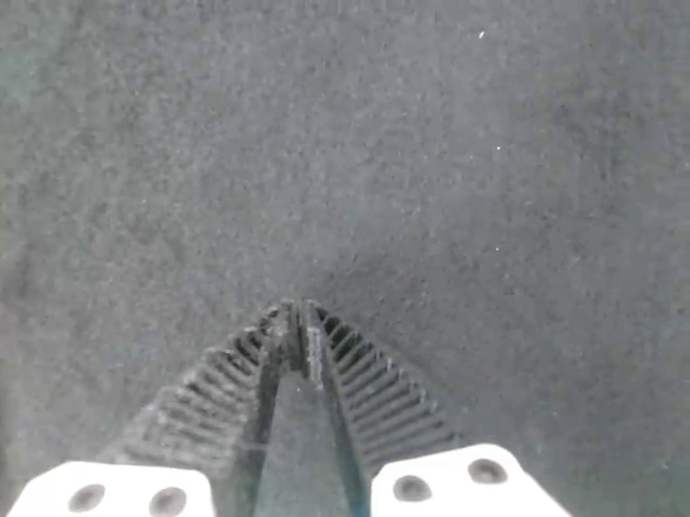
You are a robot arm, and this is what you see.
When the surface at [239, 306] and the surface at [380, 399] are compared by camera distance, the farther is the surface at [239, 306].
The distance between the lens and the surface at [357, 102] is 13.1 centimeters.
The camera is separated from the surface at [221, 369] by 9.9 centimeters.
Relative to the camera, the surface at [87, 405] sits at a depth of 13.0 centimeters.
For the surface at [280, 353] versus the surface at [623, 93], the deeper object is the surface at [623, 93].
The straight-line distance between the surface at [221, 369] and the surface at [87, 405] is 5.5 centimeters.
